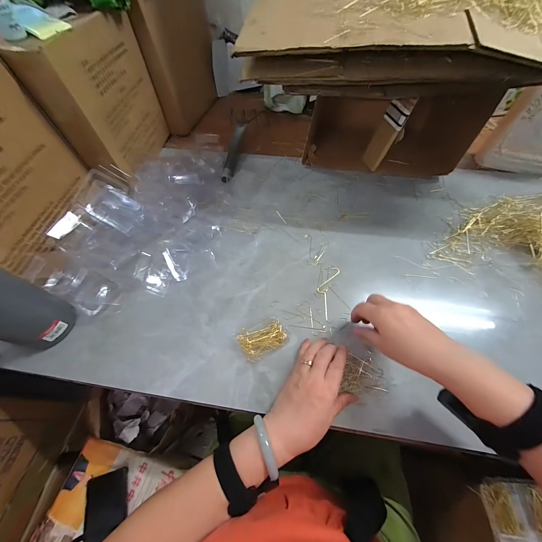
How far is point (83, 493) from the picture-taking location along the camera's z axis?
1.637 feet

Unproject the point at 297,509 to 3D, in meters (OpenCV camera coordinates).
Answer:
(0.037, 0.327, 0.324)

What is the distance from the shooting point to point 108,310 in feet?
1.381

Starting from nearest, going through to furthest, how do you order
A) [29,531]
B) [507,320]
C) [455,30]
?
1. [455,30]
2. [507,320]
3. [29,531]

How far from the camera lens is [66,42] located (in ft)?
1.257

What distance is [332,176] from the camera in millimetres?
598

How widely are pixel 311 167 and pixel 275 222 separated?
0.210 metres

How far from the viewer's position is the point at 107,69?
0.465m

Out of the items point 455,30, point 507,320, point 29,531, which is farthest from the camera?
point 29,531

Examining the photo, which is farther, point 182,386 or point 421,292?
point 421,292

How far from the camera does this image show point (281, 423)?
0.968 ft

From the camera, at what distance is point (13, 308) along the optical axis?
12.62 inches

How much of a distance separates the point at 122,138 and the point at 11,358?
466 millimetres

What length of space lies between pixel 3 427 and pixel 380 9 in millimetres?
980

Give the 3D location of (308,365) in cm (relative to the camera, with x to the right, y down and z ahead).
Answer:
(5.3, 13.2, 33.0)

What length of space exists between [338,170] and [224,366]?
53.6 centimetres

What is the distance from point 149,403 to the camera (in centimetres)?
64.0

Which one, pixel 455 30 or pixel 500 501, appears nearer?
pixel 455 30

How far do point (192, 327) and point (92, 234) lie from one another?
0.955 feet

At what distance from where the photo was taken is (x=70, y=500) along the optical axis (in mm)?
489

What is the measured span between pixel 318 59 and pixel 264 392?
0.518 meters

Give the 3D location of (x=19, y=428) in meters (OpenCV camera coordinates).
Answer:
(-0.516, 0.324, 0.485)
